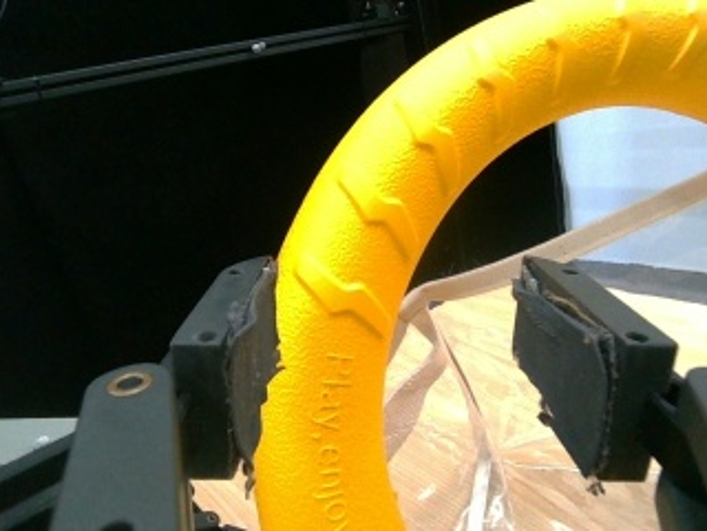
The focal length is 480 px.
Question: Could you estimate how far the point at (230, 282) is from the camera?
Answer: 9.4 cm.

Question: What is the direct line distance between the point at (290, 67) and the point at (149, 383)?
Answer: 123.7 cm.

Question: What's the camera depth reading for the point at (149, 383)?
Answer: 6.8 cm.

